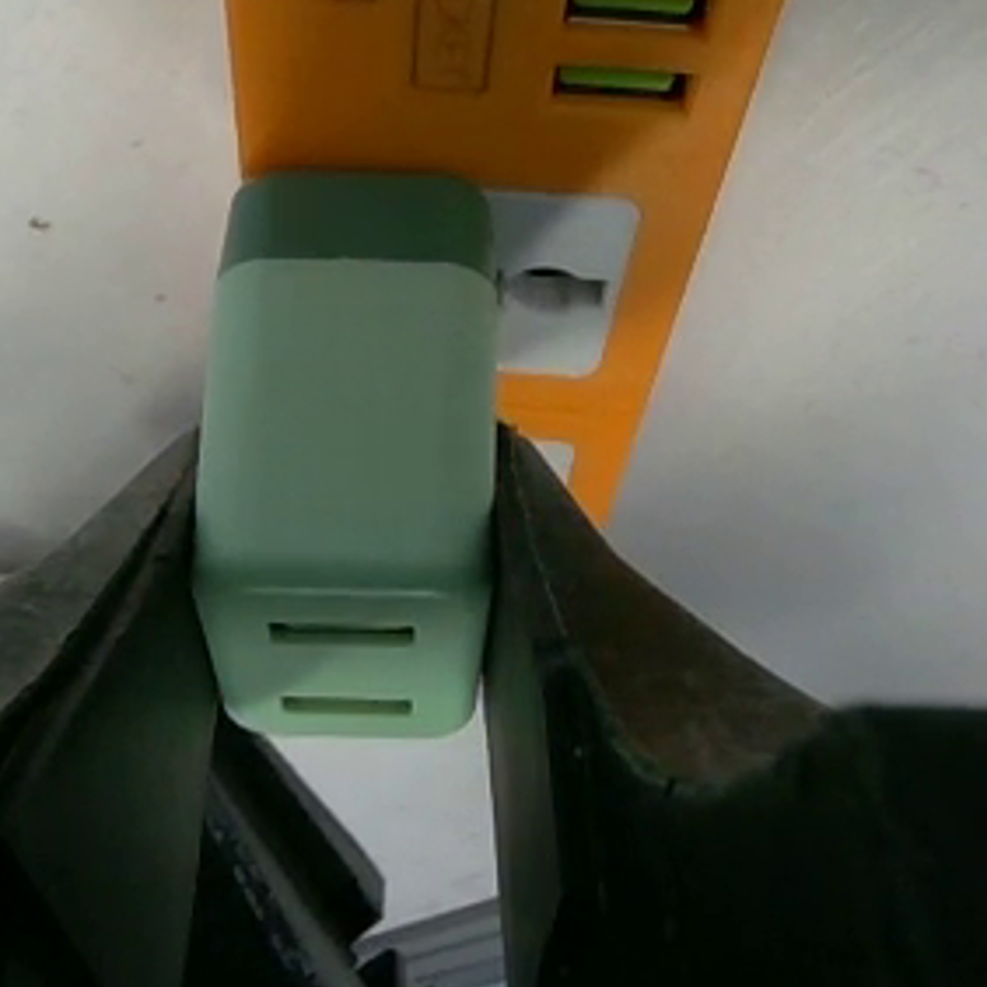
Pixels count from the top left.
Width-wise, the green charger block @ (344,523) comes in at 1.0 inches.
